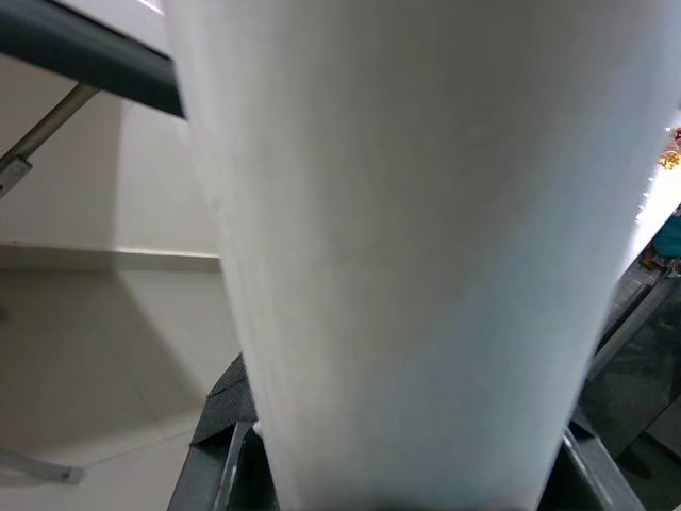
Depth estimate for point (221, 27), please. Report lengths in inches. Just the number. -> 1.6
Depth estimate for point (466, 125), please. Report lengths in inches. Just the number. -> 1.5
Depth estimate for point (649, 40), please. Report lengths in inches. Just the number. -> 1.5
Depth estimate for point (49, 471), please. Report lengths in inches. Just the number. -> 31.1
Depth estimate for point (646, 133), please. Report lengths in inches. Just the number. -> 1.6
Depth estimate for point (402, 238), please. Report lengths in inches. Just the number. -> 1.6
